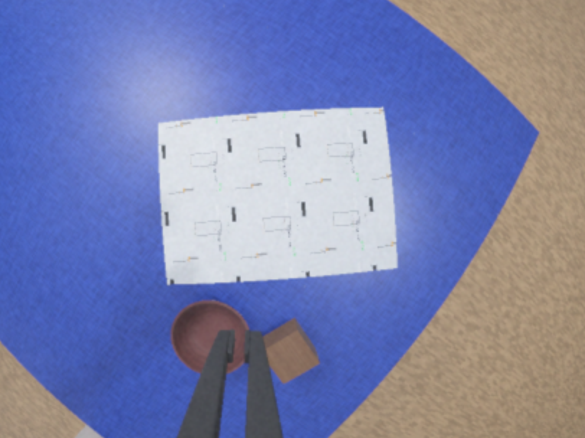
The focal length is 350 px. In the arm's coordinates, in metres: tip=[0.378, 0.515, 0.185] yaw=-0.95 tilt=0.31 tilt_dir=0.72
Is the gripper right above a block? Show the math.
Block: pixel (290, 350)
Going straight down, the gripper lands at: (260, 260)
Gap right in the picture ≈ 0.036 m
Gap up in the picture ≈ -0.099 m
Picture right, in the arm's axes = (cos(yaw), sin(yaw)) = (cos(-0.95), sin(-0.95)) = (0.582, -0.813)
Picture up, in the arm's axes = (-sin(yaw), cos(yaw)) = (0.813, 0.582)
Move = gap right * picture right + gap up * picture up = 0.036 * (0.582, -0.813) + (-0.099) * (0.813, 0.582) = (-0.060, -0.087) m
Target = tip + move = (0.378, 0.515) + (-0.060, -0.087) = (0.318, 0.428) m
Distance to move = sqrt((-0.060)^2 + (-0.087)^2) = 0.106 m
Lined up (within 0.02 m)? 0.106 >= 0.02, so no
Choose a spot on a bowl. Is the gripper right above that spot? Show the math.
Bowl: pixel (202, 332)
Going straight down, the gripper lands at: (260, 260)
Gap right in the picture ≈ -0.074 m
Gap up in the picture ≈ -0.096 m
Picture right, in the arm's axes = (cos(yaw), sin(yaw)) = (cos(-0.95), sin(-0.95)) = (0.582, -0.813)
Picture up, in the arm's axes = (-sin(yaw), cos(yaw)) = (0.813, 0.582)
Move = gap right * picture right + gap up * picture up = -0.074 * (0.582, -0.813) + (-0.096) * (0.813, 0.582) = (-0.121, 0.004) m
Target = tip + move = (0.378, 0.515) + (-0.121, 0.004) = (0.257, 0.519) m
Distance to move = sqrt((-0.121)^2 + 0.004^2) = 0.121 m
Lined up (within 0.02 m)? 0.121 >= 0.02, so no
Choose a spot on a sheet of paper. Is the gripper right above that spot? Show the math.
Sheet of paper: pixel (275, 196)
Going straight down, the gripper lands at: (260, 260)
Gap right in the picture ≈ 0.018 m
Gap up in the picture ≈ 0.079 m
Picture right, in the arm's axes = (cos(yaw), sin(yaw)) = (cos(-0.95), sin(-0.95)) = (0.582, -0.813)
Picture up, in the arm's axes = (-sin(yaw), cos(yaw)) = (0.813, 0.582)
Move = gap right * picture right + gap up * picture up = 0.018 * (0.582, -0.813) + 0.079 * (0.813, 0.582) = (0.075, 0.031) m
Target = tip + move = (0.378, 0.515) + (0.075, 0.031) = (0.453, 0.546) m
Distance to move = sqrt(0.075^2 + 0.031^2) = 0.081 m
Lined up (within 0.02 m)? 0.081 >= 0.02, so no
